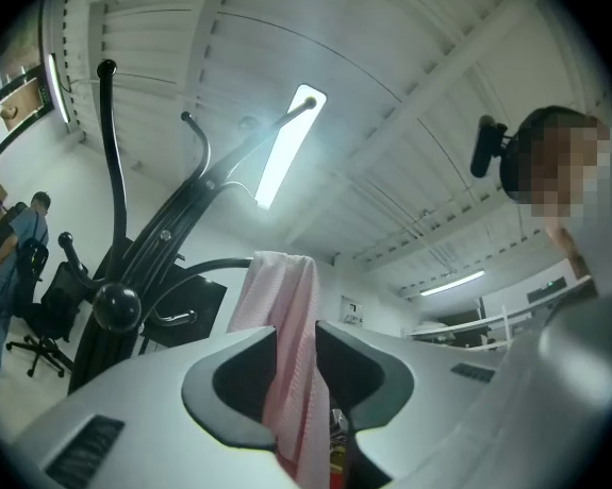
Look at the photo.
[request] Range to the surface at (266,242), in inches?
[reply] 90.9 in.
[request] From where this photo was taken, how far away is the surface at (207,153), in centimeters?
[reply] 20.4 cm.
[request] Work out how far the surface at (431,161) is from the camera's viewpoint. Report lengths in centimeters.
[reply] 123.0 cm.
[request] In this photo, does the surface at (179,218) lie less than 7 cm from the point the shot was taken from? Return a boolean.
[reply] False
